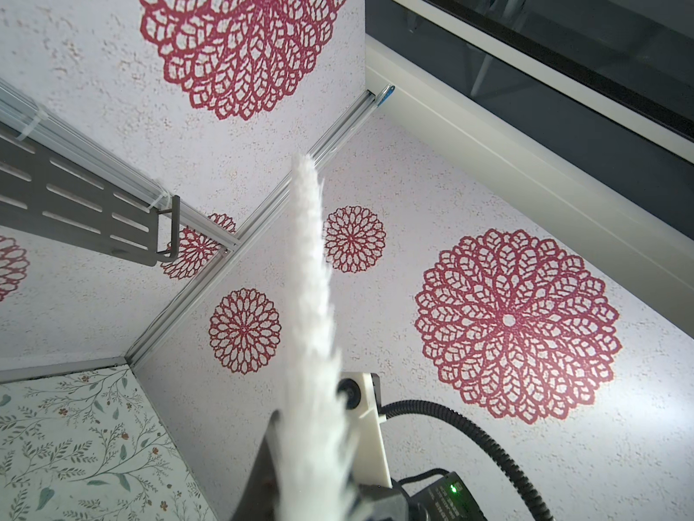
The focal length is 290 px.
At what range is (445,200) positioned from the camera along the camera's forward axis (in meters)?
0.797

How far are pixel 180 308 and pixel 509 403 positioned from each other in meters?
0.826

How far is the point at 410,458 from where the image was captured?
673 mm

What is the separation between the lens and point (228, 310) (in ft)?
2.498

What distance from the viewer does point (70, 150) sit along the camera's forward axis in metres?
0.306

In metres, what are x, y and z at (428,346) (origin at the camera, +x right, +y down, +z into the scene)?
(0.183, 0.190, 0.726)

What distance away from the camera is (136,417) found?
1.960ft

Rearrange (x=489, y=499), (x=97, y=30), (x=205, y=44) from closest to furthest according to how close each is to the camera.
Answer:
(x=97, y=30) < (x=205, y=44) < (x=489, y=499)

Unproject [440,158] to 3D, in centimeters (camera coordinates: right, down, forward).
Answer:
(23.8, -25.4, 82.2)

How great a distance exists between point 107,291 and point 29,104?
391 mm

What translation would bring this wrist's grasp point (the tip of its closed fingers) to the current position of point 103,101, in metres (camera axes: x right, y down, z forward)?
(-0.298, -0.244, 0.237)

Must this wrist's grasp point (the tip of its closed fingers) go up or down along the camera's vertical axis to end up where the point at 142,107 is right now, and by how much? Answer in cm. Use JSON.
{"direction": "up", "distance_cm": 25.5}

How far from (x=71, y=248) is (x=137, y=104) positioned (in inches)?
10.20

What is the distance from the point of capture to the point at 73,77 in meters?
0.292

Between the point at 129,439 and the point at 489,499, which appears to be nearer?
the point at 129,439

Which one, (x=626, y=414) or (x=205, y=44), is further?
(x=626, y=414)

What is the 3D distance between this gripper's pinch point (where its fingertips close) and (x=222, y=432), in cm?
76.7

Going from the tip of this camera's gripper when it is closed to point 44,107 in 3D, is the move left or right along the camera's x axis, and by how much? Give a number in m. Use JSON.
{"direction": "left", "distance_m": 0.333}

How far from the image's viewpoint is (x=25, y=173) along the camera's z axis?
0.263 m

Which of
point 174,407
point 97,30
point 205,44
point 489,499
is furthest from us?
point 174,407

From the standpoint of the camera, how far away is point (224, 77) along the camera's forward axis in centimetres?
45.0

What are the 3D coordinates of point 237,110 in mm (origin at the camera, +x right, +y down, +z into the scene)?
(-204, -259, 512)

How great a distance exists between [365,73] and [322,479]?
849mm

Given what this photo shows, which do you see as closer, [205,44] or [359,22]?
[205,44]

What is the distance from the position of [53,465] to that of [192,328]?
384mm

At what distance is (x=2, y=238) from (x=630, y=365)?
114.0 centimetres

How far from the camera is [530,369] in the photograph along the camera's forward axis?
715 mm
